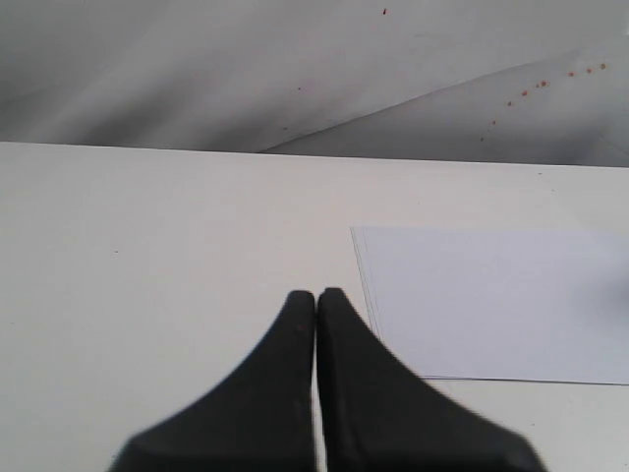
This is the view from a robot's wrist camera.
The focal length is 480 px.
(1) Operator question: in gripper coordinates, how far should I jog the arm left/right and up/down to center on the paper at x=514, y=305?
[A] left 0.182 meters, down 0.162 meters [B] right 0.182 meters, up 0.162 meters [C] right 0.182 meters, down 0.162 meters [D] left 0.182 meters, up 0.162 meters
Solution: [C]
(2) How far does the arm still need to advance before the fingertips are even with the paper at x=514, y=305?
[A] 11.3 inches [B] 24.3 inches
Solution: [A]
